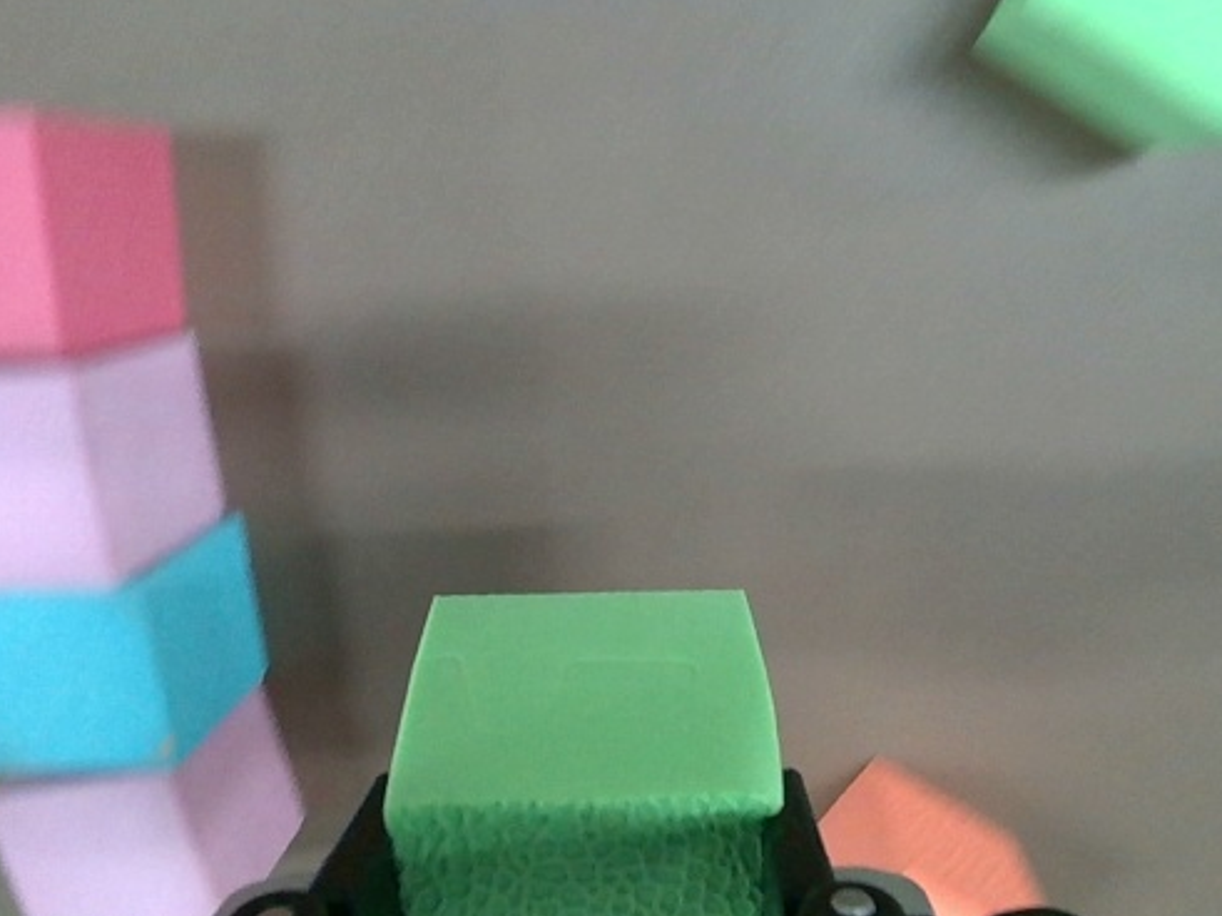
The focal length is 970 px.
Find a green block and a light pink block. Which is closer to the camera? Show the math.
Green block: at (583, 785), depth ≈ 14.0 cm
Light pink block: at (140, 852), depth ≈ 27.9 cm
Compare the depths: 14.0 < 27.9
Answer: green block
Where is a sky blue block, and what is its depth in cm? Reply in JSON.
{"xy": [80, 680], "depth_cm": 26.5}
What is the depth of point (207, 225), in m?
0.289
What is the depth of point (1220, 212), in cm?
26.7
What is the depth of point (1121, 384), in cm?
28.3
